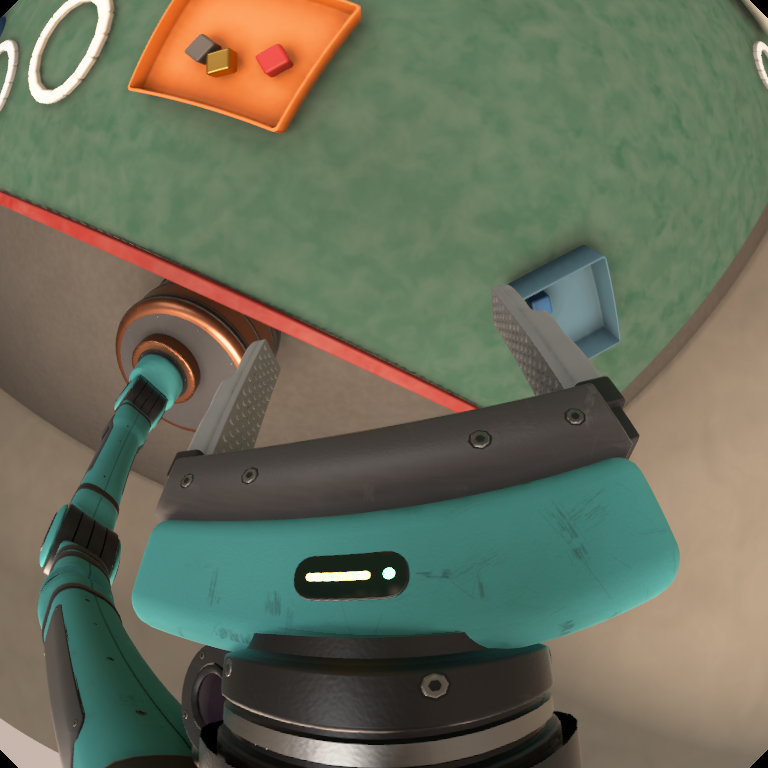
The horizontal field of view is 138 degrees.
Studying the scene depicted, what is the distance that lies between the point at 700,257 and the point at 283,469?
0.80 m

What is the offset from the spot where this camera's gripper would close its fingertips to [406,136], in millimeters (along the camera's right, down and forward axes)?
(32, -290, 173)

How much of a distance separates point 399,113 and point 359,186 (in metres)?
0.12

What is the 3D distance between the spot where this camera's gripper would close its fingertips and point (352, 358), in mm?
385

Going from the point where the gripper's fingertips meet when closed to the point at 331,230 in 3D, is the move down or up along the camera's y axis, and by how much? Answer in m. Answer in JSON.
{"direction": "up", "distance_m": 0.187}

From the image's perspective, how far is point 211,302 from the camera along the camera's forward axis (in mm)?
870

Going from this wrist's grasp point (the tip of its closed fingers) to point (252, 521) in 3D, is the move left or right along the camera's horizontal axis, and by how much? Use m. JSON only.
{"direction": "left", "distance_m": 0.024}

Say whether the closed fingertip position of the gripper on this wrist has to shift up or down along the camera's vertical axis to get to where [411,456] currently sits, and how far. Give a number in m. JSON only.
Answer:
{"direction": "down", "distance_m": 0.040}

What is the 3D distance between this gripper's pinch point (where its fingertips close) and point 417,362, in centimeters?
40.9

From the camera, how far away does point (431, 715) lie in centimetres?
2.2

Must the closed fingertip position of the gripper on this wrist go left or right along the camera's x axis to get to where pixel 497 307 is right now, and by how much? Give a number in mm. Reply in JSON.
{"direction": "right", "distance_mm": 53}

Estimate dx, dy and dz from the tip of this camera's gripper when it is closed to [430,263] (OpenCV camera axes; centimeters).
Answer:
(7.1, -14.9, 29.1)

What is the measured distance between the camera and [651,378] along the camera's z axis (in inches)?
62.38

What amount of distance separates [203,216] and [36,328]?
2.18 m

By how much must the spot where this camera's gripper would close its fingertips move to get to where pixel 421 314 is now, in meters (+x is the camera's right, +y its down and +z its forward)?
(0.062, -0.083, 0.345)

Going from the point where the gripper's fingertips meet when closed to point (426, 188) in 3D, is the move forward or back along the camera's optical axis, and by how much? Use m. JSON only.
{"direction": "forward", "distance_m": 0.220}

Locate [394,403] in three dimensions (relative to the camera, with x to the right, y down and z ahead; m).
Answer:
(0.054, 0.100, 1.641)

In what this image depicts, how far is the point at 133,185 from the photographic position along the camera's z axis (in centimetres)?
31.8

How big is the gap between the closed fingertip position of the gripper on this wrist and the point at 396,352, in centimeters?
39.2

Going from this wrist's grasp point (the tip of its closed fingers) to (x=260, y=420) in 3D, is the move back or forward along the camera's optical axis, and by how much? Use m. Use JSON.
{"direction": "back", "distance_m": 0.019}
